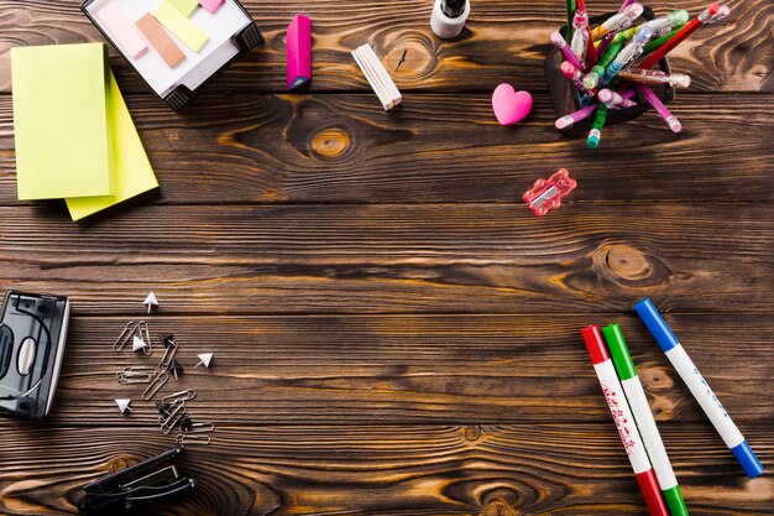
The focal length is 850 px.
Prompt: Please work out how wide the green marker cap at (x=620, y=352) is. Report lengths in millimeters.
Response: Close to 13 mm.

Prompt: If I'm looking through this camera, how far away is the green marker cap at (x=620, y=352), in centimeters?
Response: 59.1 cm from the camera.

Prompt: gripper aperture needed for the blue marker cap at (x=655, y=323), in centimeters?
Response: Maybe 1.3 cm.

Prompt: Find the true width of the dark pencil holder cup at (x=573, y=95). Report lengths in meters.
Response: Just about 0.086 m.

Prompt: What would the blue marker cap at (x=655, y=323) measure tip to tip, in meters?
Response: Best guess, 0.040 m.

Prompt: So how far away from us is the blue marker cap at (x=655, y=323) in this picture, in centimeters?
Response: Roughly 59.5 cm.

